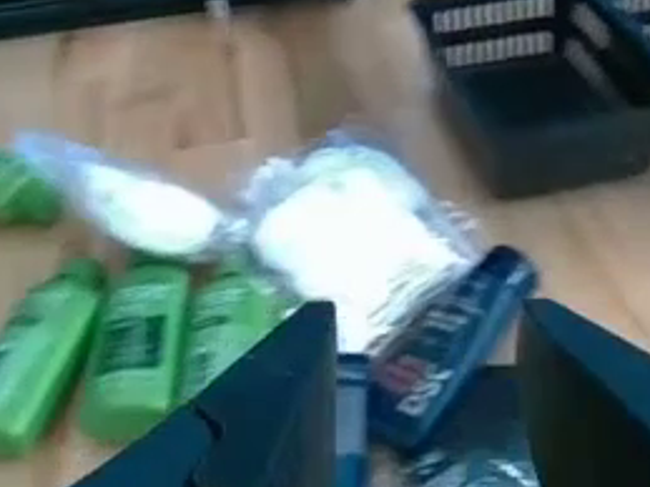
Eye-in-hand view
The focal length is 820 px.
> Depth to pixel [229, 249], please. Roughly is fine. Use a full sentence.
Pixel [229, 249] appears at a camera distance of 38 cm.
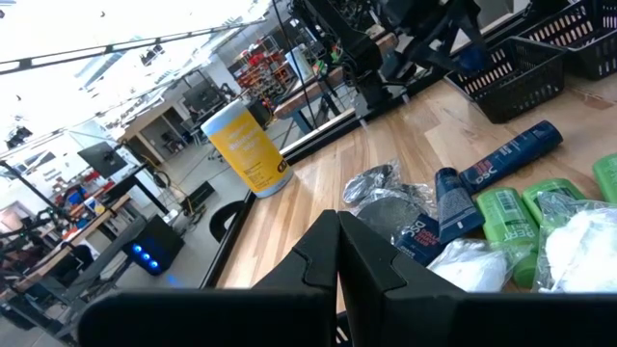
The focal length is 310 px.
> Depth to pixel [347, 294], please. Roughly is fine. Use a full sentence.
Pixel [347, 294] appears at a camera distance of 9 cm.
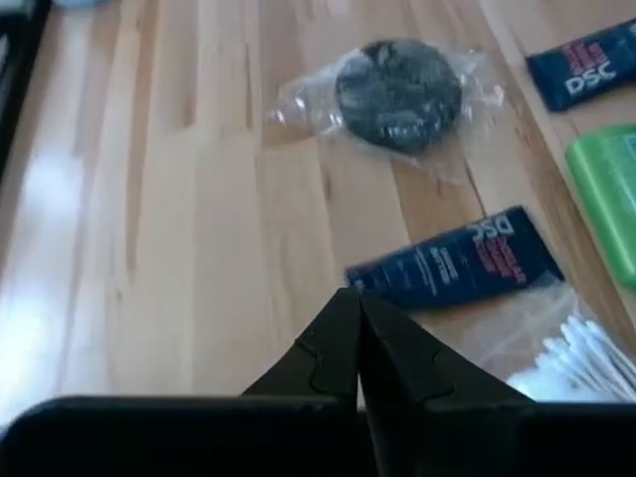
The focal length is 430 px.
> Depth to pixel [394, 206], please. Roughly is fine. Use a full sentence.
Pixel [394, 206] appears at a camera distance of 25 cm.
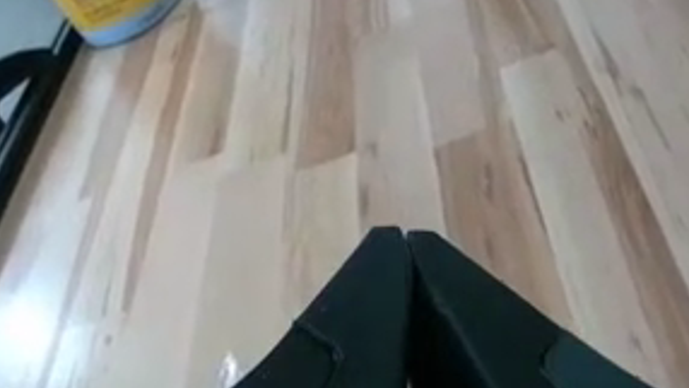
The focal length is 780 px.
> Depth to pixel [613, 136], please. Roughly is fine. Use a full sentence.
Pixel [613, 136] appears at a camera distance of 36 cm.
